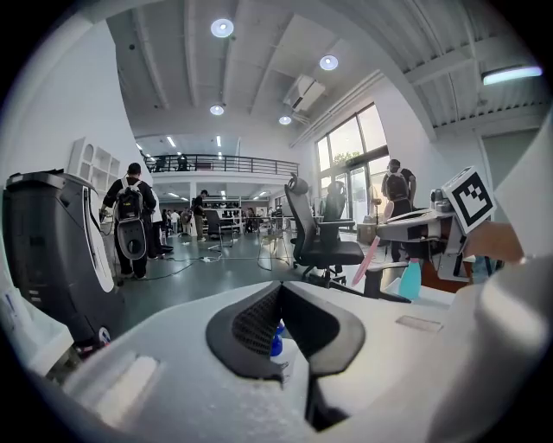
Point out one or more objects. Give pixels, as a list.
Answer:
- blue cap [275,343]

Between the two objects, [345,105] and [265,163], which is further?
[265,163]

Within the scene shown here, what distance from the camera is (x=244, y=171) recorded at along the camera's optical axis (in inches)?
226.29

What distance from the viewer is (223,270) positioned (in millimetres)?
1776

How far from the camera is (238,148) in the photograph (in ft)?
18.808

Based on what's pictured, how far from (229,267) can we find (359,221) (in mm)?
4300

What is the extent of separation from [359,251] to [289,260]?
4.655 ft

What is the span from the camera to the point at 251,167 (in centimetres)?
603.0

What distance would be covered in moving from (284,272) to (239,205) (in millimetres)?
4748

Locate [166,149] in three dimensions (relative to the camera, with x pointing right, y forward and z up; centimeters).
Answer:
(-572.3, 496.9, 353.2)

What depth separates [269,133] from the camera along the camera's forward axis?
19.822 ft

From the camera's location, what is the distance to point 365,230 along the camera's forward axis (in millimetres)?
3317

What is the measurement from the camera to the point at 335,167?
4.910m

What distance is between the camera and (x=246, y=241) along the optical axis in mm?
3821

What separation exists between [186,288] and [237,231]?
15.652 feet

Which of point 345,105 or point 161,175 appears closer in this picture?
point 345,105

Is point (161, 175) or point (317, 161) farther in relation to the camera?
point (317, 161)

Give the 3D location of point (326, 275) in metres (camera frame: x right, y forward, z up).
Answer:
(0.439, 1.114, -0.529)
